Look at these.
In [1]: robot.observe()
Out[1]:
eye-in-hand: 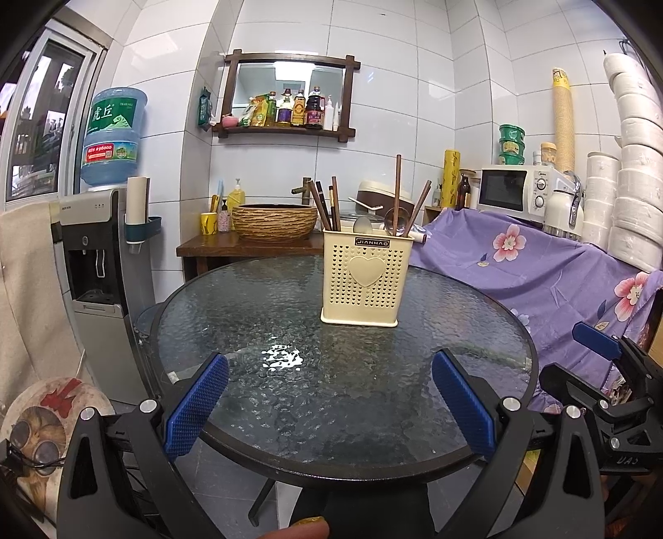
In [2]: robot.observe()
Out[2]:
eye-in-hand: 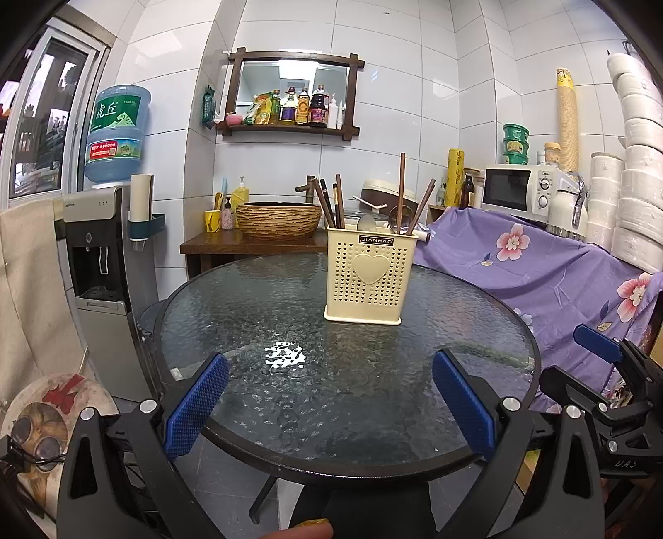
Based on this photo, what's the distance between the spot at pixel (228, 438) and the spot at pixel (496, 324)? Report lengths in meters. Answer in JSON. {"answer_m": 0.510}
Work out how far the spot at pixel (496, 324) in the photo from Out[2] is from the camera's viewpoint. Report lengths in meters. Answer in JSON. {"answer_m": 0.443}
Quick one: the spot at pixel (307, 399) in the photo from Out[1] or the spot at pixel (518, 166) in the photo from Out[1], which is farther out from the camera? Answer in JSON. {"answer": "spot at pixel (518, 166) in the photo from Out[1]"}
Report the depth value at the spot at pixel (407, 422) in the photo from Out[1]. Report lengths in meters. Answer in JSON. {"answer_m": 0.232}
